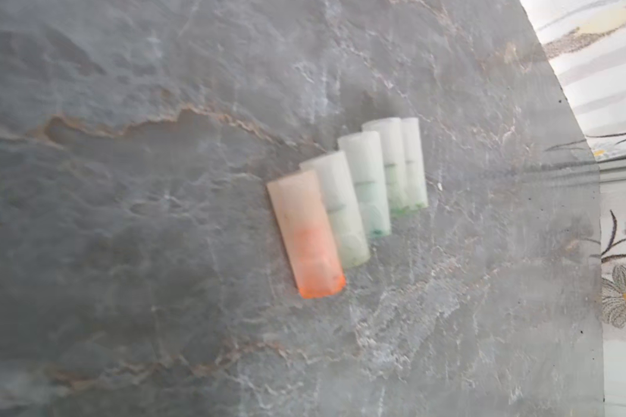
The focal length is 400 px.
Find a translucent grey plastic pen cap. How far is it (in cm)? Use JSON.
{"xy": [360, 147], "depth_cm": 14.2}
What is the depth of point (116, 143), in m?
0.090
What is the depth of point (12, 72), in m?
0.076
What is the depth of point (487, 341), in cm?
25.5
